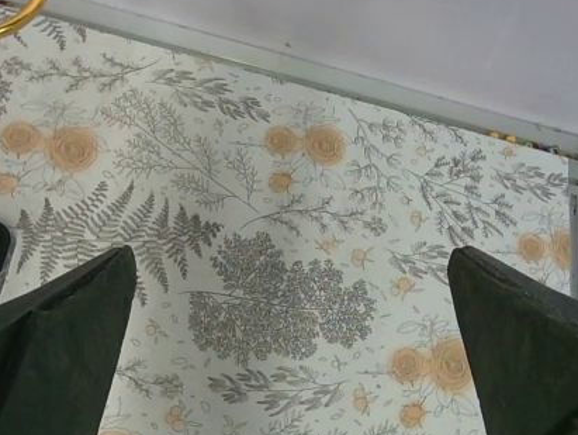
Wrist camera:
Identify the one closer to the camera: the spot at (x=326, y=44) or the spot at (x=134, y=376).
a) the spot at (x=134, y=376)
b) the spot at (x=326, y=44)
a)
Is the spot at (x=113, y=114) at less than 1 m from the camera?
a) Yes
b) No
a)
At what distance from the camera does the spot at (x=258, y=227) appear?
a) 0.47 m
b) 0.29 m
a)
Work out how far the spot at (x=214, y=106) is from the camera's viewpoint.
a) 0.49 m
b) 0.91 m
a)
